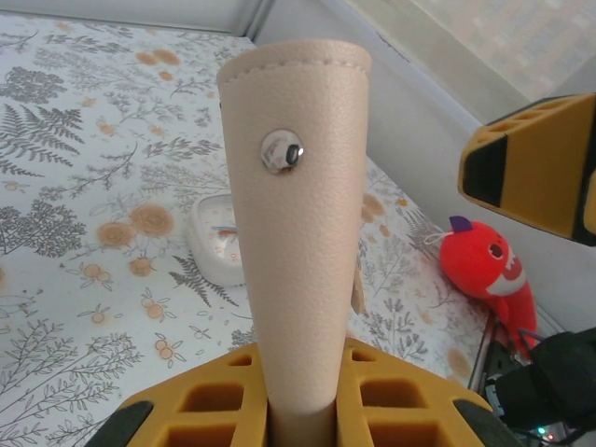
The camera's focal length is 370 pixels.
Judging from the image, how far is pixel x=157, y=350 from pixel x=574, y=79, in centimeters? Approx. 71.3 centimeters
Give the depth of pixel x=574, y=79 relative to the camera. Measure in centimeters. Approx. 58.8 centimeters
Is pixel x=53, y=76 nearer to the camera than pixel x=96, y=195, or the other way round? Pixel x=96, y=195
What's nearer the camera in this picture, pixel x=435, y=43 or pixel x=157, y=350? Pixel x=157, y=350
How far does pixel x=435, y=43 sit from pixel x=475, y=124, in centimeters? Approx. 17.0 centimeters
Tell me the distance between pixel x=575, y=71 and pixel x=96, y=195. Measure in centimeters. Approx. 71.1 centimeters
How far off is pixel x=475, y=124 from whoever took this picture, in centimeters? Approx. 68.4 centimeters
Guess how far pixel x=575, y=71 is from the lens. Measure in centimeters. Approx. 58.3 centimeters
